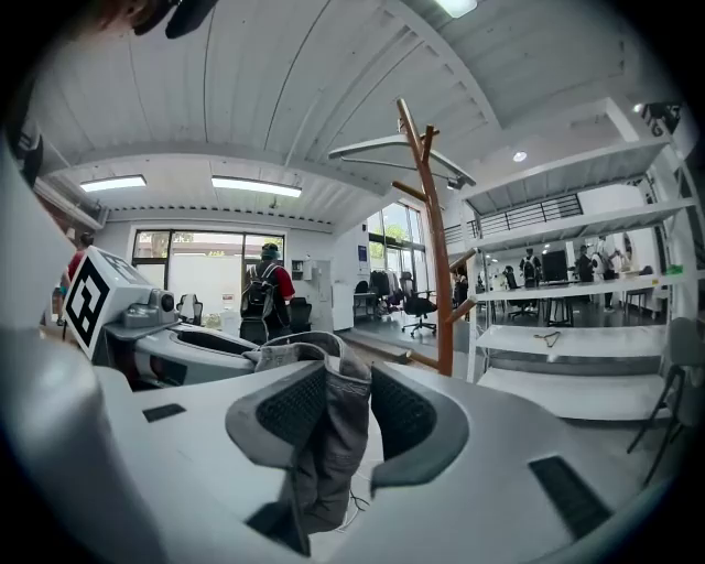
> Depth to point (475, 334), please. Measure in cm. Roughly is fine. Spell it out.
One hundred twelve centimetres
> i need the depth for point (311, 278)
Measure in cm. Roughly is fine. Spell it out.
Three hundred thirty-nine centimetres
> Which one is closer to the lens, point (445, 153) or point (289, 249), in this image?
Point (445, 153)
> Pick the farther one: point (335, 166) or point (281, 234).
Point (281, 234)
> How far back from the lens is point (466, 160), in cm? Roughly is fine. Spell it out.
One hundred eighty-four centimetres
> Based on this photo, what's the distance between point (466, 160) and point (311, 278), in cm? Roughly is fine. Spell it out.
Three hundred forty-two centimetres
> Estimate the true distance between point (475, 334) and point (335, 166). Measure in cm. Roughly is fine. Spell it out.
Two hundred sixty-eight centimetres
> what is distance between point (445, 153) and point (281, 234)
Measure in cm. Roughly is fine. Spell it out.
Three hundred sixty centimetres
